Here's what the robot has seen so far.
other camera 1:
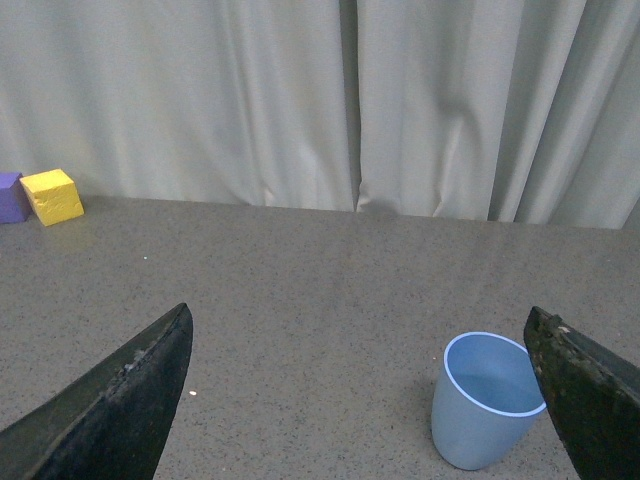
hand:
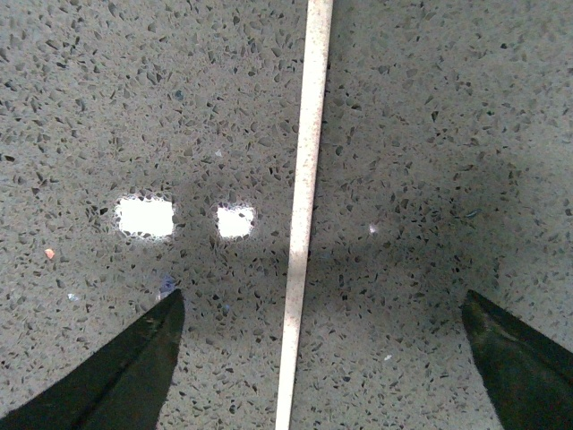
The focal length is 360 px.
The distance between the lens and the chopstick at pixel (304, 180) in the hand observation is 12.0 centimeters.
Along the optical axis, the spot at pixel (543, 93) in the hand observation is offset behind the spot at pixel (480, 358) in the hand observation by 2.4 centimeters.
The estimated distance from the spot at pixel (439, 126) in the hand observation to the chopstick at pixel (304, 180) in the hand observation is 4.8 centimeters.
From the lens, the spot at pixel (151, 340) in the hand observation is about 7.7 centimeters away.
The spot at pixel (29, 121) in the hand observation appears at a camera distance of 11.5 centimeters.
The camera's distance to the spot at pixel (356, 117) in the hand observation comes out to 11.7 centimeters.
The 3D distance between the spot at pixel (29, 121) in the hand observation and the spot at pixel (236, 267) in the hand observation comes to 8.3 centimeters.
